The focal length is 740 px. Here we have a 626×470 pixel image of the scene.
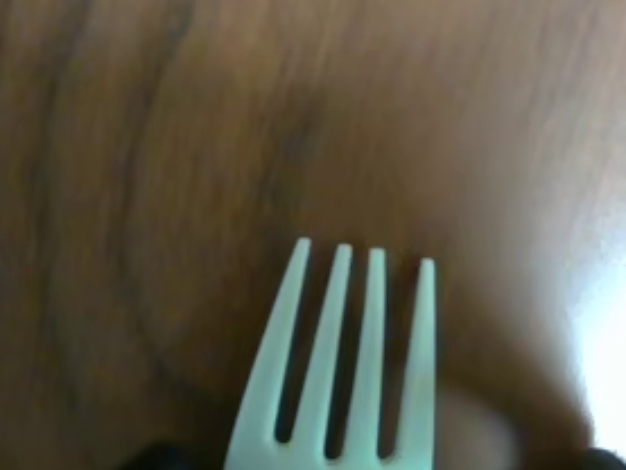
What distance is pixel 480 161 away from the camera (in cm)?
8.5

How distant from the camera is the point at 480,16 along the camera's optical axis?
82 millimetres

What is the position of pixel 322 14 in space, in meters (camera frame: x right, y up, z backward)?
(0.001, 0.025, -0.084)

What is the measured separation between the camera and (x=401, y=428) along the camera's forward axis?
0.09 metres

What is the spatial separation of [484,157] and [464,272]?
14 mm

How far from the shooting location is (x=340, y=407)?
0.09 meters

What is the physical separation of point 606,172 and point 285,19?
4.1 centimetres

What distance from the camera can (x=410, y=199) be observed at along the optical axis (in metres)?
0.09

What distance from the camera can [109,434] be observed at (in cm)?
9.7

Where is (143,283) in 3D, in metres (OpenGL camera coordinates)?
(-0.021, -0.006, -0.093)

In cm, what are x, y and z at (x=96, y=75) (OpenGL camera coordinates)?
(-2.5, 1.9, -8.8)

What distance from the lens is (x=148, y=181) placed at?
9.0cm

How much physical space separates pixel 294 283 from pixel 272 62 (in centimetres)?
2.6

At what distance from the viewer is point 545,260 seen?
0.283 feet

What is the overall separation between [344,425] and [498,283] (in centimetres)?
2.5

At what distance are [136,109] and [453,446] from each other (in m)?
0.06

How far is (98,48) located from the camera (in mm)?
88
